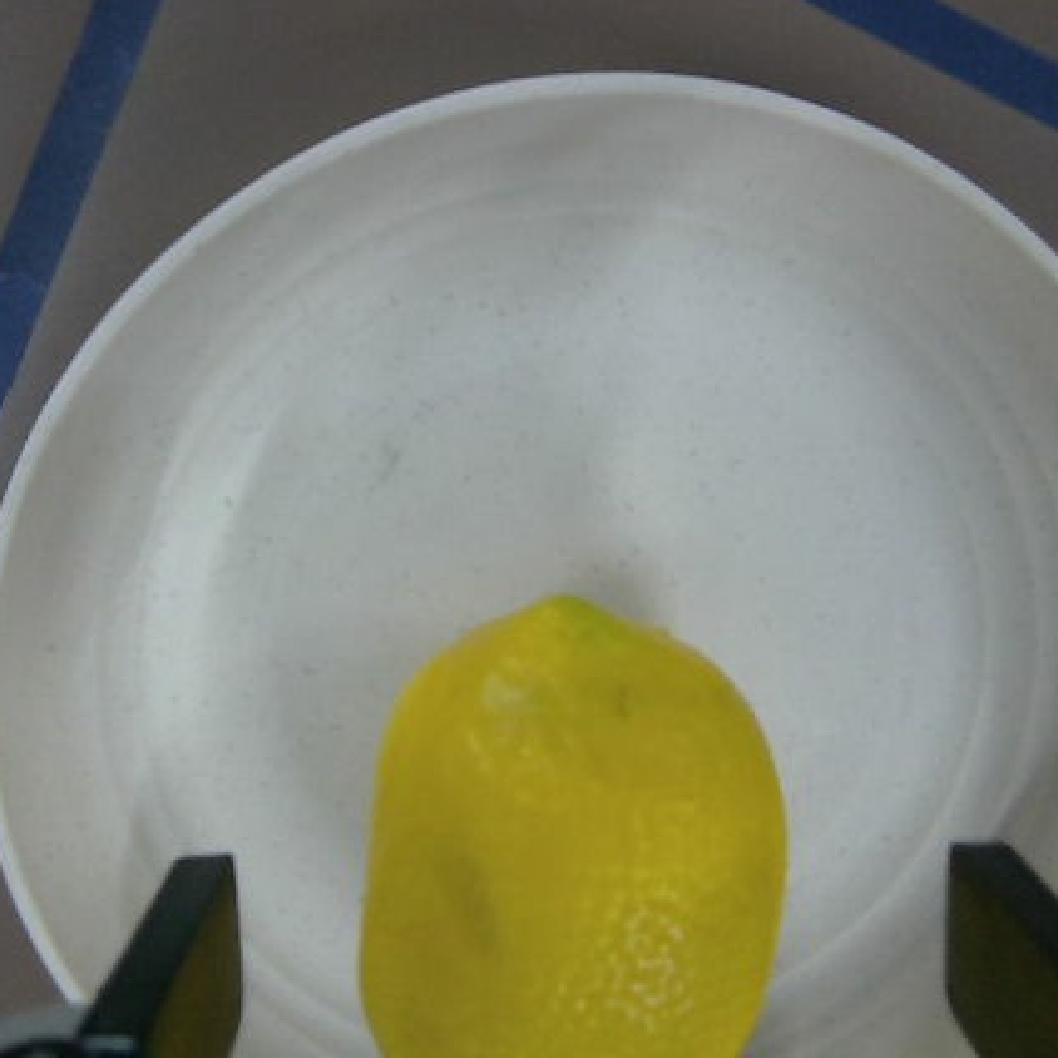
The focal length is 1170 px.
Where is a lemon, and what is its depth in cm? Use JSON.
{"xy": [575, 858], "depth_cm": 14.8}
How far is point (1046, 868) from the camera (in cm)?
20.7
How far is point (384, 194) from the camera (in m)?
0.179
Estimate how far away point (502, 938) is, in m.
0.149
